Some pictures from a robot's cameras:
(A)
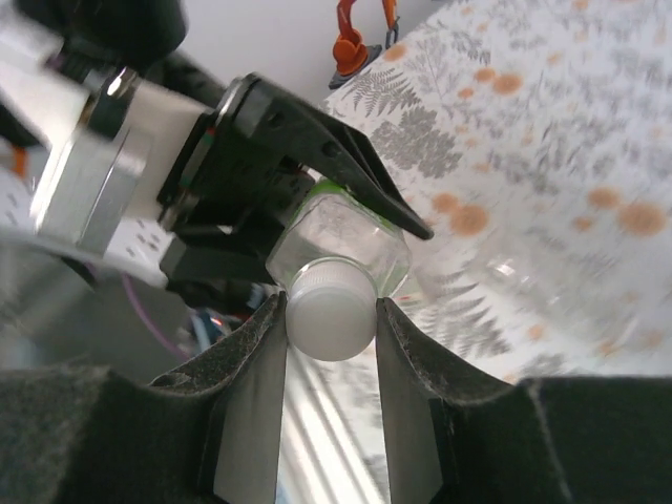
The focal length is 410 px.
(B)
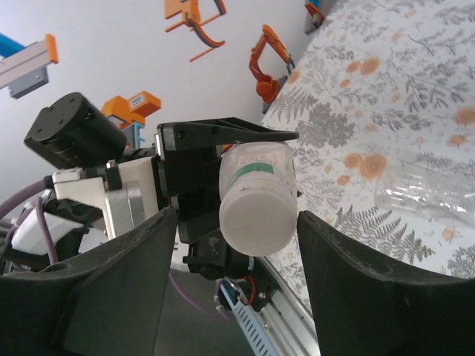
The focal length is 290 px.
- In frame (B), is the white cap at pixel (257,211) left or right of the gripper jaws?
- right
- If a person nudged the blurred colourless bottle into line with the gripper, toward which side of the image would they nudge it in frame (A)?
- left
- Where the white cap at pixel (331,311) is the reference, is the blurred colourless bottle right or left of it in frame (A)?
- right
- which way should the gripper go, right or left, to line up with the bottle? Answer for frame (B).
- right
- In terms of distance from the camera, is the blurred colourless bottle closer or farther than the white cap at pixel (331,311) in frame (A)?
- farther
